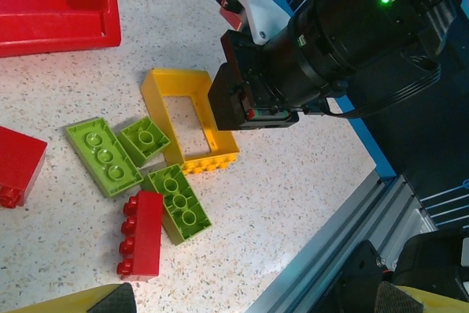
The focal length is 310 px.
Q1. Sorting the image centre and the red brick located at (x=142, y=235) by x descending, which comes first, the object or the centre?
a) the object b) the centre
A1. b

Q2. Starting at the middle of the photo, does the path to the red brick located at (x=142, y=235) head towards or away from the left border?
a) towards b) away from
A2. a

